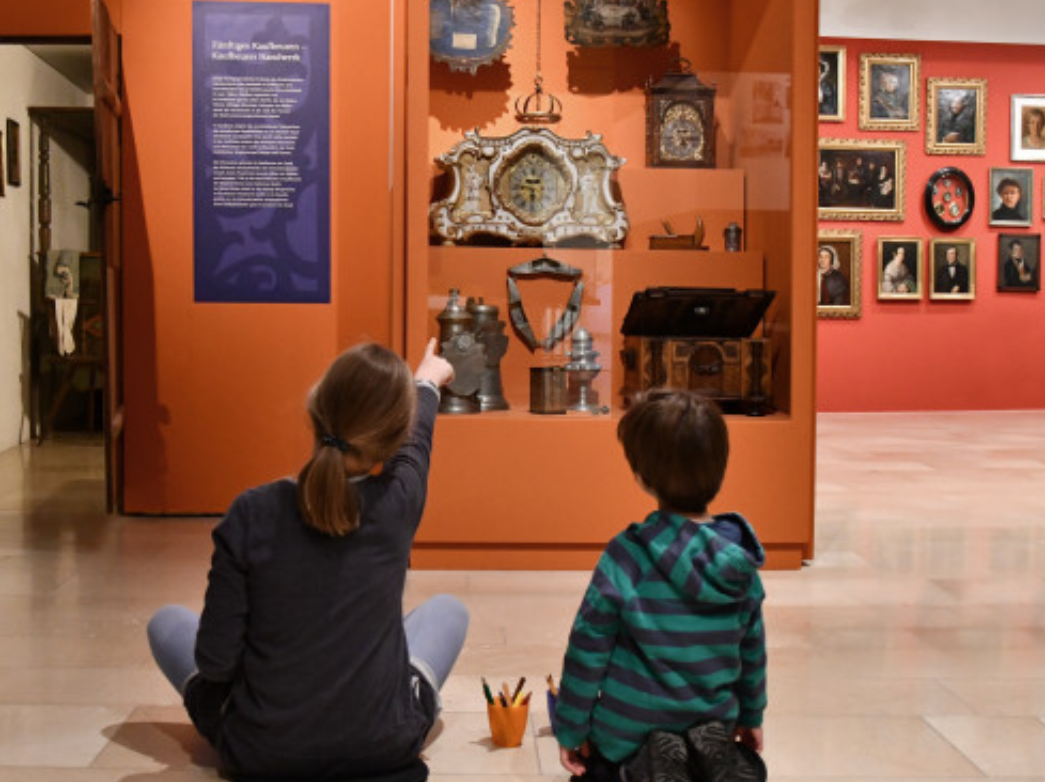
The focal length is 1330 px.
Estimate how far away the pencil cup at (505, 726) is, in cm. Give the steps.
Opposite edges: (507, 706), (507, 749)
Actual size ~ 10.7 cm
Apparent size = 749 - 706 = 43 px
Distance = focal length * actual size / apparent size = 1330 * 10.7 / 43 = 331.0 cm
